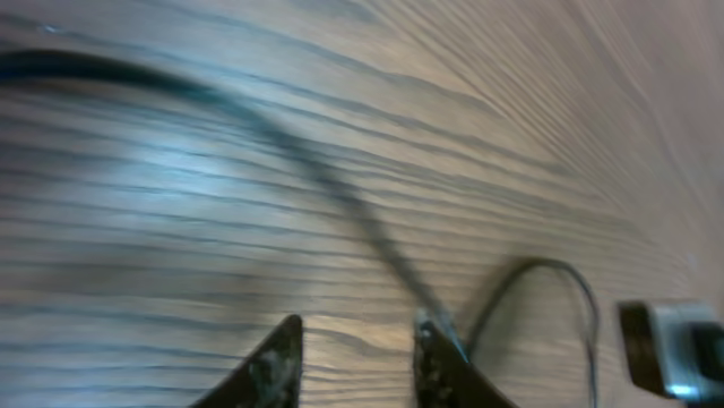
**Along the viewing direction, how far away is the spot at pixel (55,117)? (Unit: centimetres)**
Its depth is about 9.0 cm.

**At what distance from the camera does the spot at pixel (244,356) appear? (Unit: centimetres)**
13.0 cm from the camera.

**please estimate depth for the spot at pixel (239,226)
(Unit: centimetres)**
Somewhere near 12.2 cm.

